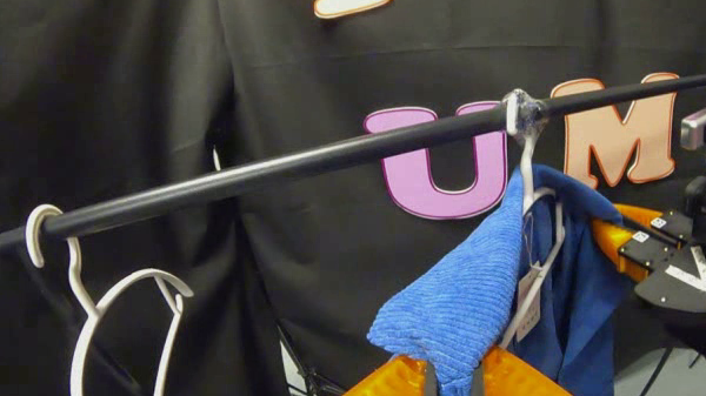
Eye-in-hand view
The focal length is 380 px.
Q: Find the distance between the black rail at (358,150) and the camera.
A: 222 mm
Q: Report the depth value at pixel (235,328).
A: 812 mm
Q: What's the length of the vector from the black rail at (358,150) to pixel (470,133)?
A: 74 mm
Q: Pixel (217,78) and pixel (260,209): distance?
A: 343 mm
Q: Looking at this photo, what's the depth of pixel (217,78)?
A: 714 mm
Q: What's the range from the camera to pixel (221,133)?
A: 782 mm
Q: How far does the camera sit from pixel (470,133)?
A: 231 mm
